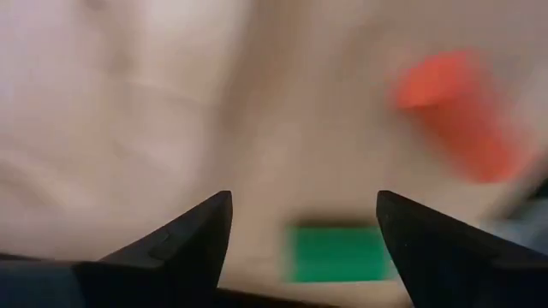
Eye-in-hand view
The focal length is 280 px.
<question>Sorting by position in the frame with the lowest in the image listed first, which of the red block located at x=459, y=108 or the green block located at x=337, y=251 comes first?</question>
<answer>the green block</answer>
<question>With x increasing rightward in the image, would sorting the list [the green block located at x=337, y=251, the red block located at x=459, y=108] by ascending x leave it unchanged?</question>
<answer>yes</answer>
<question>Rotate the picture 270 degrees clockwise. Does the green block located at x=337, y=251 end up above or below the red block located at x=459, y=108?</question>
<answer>below</answer>
